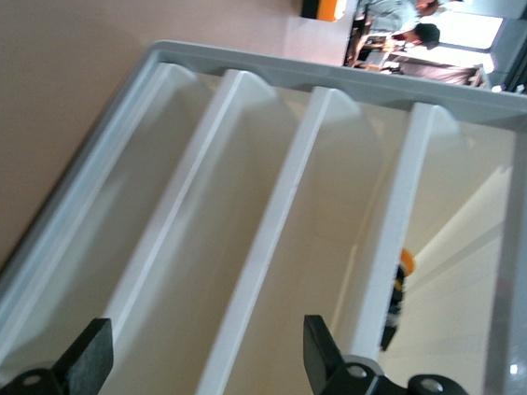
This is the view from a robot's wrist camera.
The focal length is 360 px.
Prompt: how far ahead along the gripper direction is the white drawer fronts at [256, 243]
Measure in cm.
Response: 3.8

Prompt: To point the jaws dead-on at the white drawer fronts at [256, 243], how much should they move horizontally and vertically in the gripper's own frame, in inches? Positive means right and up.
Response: [0.9, 1.2]

